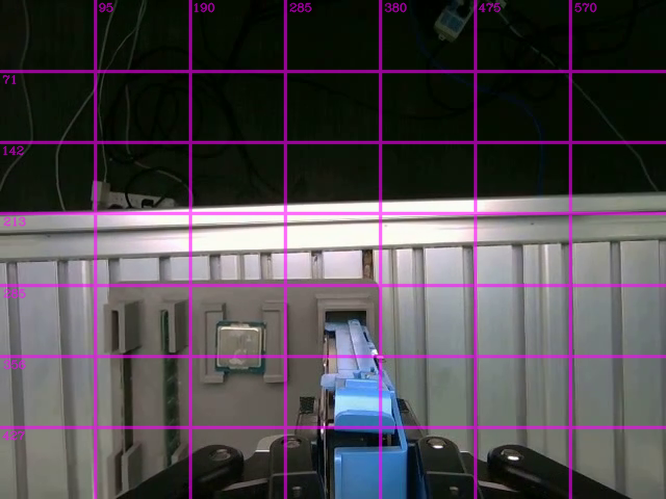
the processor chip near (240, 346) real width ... 1.4 inches
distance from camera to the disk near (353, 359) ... 7.4 inches
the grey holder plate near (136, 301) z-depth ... 12.1 inches
